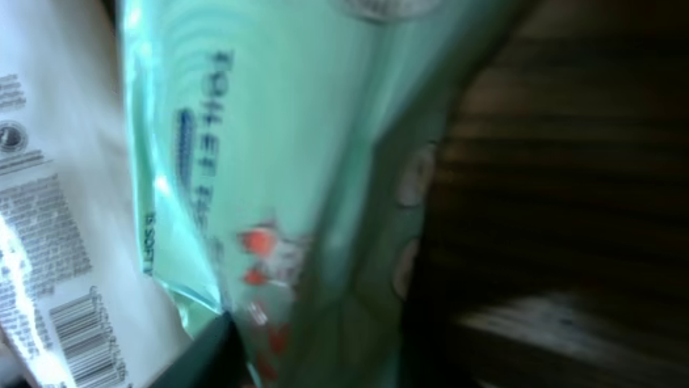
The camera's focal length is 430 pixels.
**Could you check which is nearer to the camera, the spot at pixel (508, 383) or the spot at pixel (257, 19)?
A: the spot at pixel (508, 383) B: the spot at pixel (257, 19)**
B

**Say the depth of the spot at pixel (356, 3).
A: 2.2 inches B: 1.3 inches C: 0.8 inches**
A

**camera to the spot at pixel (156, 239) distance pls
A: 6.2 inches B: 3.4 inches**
B

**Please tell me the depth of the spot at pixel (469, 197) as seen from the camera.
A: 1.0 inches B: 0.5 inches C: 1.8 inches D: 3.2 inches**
D

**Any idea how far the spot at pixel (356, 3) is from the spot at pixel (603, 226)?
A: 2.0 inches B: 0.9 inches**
A

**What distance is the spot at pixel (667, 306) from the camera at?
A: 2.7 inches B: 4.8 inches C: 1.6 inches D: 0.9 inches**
A

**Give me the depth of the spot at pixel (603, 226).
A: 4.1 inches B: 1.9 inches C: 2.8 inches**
C

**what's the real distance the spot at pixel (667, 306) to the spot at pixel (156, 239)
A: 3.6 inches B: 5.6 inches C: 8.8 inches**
A

